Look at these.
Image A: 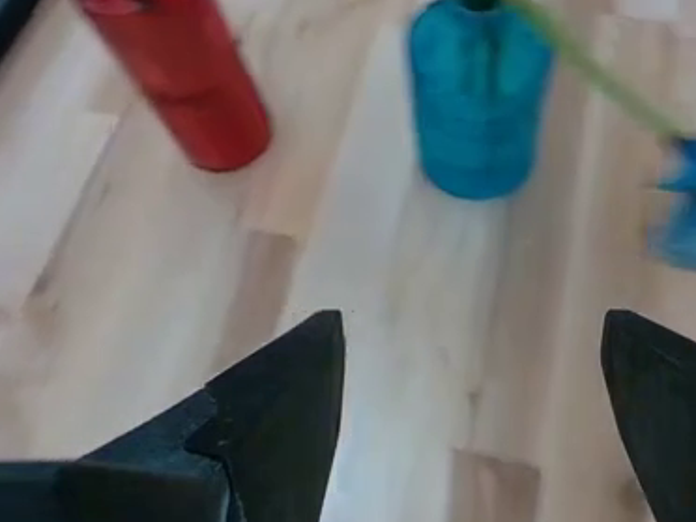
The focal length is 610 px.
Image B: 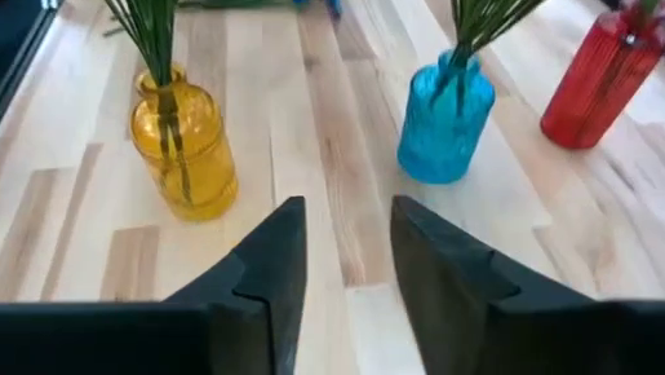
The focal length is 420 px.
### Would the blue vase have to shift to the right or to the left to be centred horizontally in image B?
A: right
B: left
B

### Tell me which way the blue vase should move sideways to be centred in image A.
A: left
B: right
A

